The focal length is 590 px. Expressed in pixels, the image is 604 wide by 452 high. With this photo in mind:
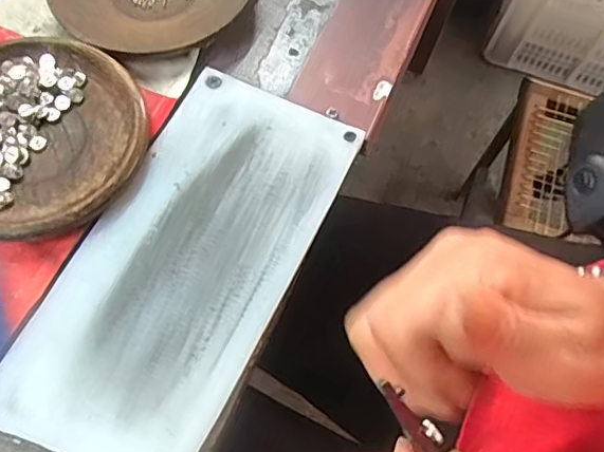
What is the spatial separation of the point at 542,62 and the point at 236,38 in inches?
38.21

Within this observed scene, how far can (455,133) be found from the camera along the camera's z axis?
3.655 feet

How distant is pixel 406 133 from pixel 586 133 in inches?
14.36

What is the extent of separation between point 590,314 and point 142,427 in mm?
171

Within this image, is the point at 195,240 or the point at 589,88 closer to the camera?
the point at 195,240

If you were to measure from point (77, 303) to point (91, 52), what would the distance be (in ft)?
0.447

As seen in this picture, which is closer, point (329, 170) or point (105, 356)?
point (105, 356)

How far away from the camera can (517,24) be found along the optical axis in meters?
1.095

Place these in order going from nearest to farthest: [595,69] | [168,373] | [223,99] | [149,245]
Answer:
[168,373], [149,245], [223,99], [595,69]

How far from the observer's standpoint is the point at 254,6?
350mm

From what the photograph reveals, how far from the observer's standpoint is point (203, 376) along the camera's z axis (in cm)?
25.0

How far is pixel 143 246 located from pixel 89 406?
0.242 ft

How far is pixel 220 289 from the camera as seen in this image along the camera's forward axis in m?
0.265

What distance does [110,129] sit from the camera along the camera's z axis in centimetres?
29.5

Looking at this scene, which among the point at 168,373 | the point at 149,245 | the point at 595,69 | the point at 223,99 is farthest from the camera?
the point at 595,69

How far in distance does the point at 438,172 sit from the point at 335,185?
0.804 meters

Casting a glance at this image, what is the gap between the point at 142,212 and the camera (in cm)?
28.0

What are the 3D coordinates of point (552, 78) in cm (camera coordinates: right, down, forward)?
(48.0, -28.4, 117.4)

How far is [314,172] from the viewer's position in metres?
0.294

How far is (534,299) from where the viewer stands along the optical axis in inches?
7.77

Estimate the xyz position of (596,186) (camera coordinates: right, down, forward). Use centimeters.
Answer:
(13.0, -1.8, 27.3)

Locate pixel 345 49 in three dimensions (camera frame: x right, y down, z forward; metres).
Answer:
(0.024, -0.101, 0.341)

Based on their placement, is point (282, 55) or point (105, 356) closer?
point (105, 356)
